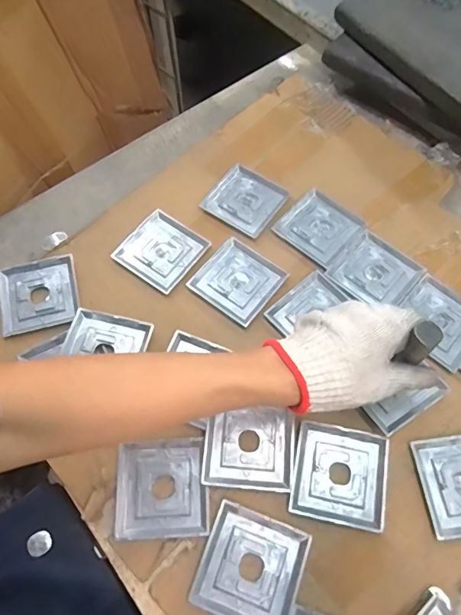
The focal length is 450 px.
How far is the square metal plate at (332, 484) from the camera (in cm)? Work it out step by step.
Endpoints: (349, 428), (334, 524)
Real size ≈ 9.7 cm
Size in the image = sqrt((349 - 334)^2 + (524 - 428)^2) = 97 px
Depth = focal length * real size / size in the image = 450 * 9.7 / 97 = 45.0 cm
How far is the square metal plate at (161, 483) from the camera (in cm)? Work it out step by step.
Endpoints: (161, 441), (161, 539)
Real size ≈ 9.8 cm
Size in the image = 539 - 441 = 98 px
Depth = focal length * real size / size in the image = 450 * 9.8 / 98 = 45.0 cm
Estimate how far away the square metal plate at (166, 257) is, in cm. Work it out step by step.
Endpoints: (183, 225), (137, 277)
Real size ≈ 8.7 cm
Size in the image = sqrt((183 - 137)^2 + (277 - 225)^2) = 69 px
Depth = focal length * real size / size in the image = 450 * 8.7 / 69 = 56.7 cm
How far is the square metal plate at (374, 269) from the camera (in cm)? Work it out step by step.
Endpoints: (346, 254), (404, 299)
Real size ≈ 9.0 cm
Size in the image = sqrt((404 - 346)^2 + (299 - 254)^2) = 73 px
Depth = focal length * real size / size in the image = 450 * 9.0 / 73 = 55.5 cm
